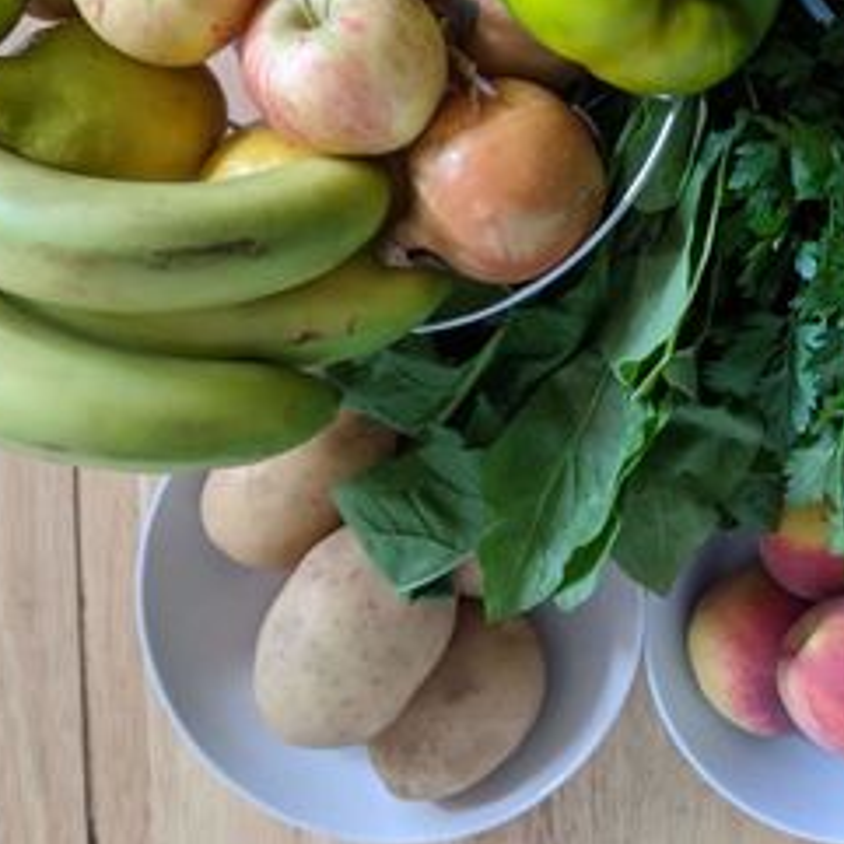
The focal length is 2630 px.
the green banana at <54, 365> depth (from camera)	87.5 cm
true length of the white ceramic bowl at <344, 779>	19.1 cm
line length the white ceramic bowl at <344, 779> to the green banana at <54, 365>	29.1 cm
